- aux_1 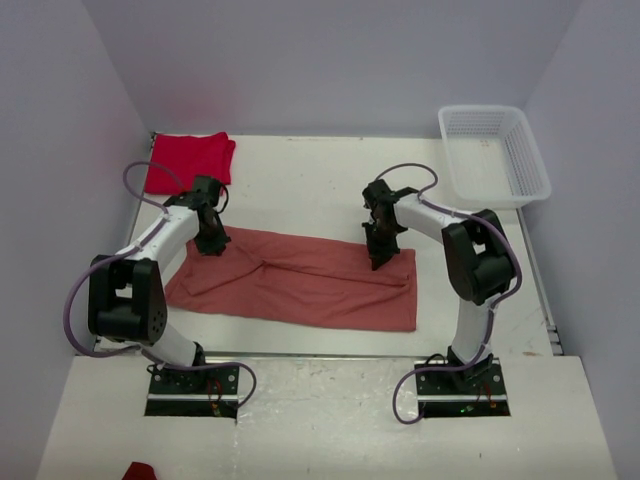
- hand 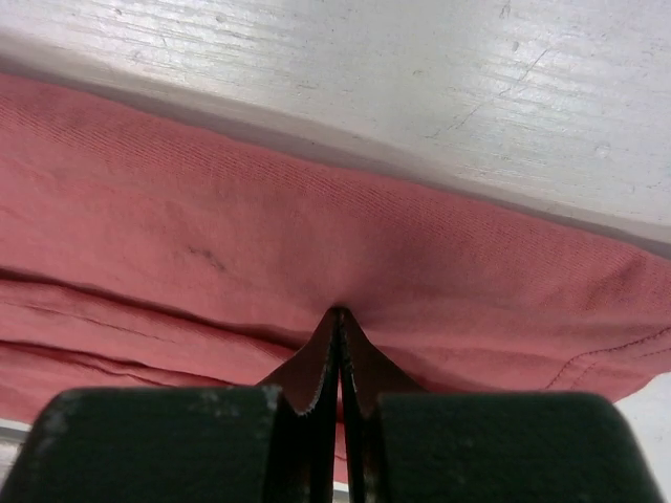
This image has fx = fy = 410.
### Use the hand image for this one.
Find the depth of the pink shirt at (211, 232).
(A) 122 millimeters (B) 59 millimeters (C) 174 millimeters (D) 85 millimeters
(A)

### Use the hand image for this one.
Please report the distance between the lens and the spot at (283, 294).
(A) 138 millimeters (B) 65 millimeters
(A)

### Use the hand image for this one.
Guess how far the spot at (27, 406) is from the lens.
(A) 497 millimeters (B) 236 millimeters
(B)

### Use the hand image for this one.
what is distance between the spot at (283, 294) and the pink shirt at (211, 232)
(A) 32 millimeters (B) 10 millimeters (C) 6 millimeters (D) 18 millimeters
(A)

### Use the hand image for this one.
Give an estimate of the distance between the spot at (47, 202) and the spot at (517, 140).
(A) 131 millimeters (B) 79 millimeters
(A)

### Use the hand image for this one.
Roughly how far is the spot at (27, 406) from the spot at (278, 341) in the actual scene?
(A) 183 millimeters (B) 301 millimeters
(A)

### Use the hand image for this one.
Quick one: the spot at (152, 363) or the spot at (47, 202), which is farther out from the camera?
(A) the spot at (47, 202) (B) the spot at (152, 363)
(B)

